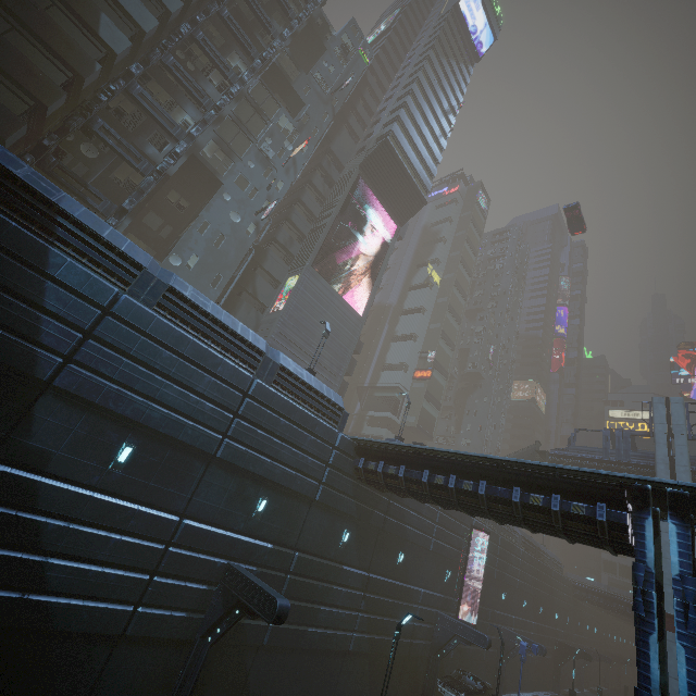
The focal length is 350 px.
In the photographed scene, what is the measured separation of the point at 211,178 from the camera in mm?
28844

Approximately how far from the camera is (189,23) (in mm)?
26016

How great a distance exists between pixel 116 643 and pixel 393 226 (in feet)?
147

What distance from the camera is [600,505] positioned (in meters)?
11.6

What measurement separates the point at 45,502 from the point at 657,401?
4281 centimetres

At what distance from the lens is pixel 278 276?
34.0 m

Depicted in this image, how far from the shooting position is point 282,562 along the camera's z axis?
51.6ft

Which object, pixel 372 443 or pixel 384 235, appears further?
pixel 384 235

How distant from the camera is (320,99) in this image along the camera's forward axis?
37.9 meters

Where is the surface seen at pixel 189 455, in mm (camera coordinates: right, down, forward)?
(-6106, 4134, 13430)

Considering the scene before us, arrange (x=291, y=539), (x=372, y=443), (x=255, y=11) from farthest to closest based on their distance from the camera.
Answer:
(x=255, y=11)
(x=372, y=443)
(x=291, y=539)

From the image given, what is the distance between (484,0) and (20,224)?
76.0m

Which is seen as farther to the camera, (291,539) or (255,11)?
(255,11)

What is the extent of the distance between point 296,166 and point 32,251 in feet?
94.9

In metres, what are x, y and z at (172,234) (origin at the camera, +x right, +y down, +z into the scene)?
(-15.14, -9.80, 30.00)

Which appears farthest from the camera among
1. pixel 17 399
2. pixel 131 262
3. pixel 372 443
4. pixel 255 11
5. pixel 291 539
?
pixel 255 11

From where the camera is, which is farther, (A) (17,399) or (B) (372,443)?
(B) (372,443)

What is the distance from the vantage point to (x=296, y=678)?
52.6 feet

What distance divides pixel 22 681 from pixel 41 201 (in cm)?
1411

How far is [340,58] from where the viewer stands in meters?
41.1

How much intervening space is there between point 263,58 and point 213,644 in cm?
4044

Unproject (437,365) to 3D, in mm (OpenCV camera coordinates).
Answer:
(15340, 3068, 59500)

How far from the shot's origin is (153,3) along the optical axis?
23250 mm
